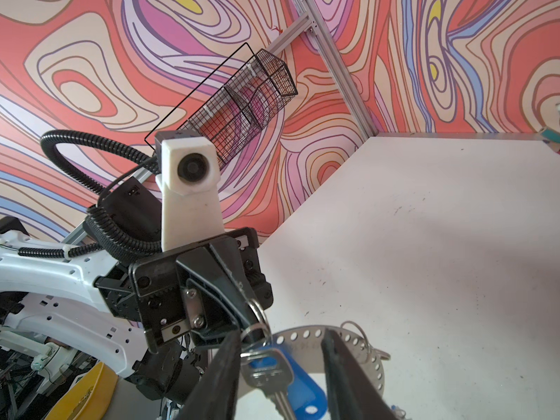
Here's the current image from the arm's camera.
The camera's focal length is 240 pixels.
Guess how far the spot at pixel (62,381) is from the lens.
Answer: Approximately 1012 millimetres.
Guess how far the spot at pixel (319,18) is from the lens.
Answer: Approximately 653 millimetres.
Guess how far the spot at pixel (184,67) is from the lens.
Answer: Approximately 602 millimetres.
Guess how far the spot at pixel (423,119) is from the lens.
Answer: Approximately 602 millimetres.
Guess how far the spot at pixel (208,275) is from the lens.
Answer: Approximately 147 millimetres.
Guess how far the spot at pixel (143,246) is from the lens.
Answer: Approximately 212 millimetres.
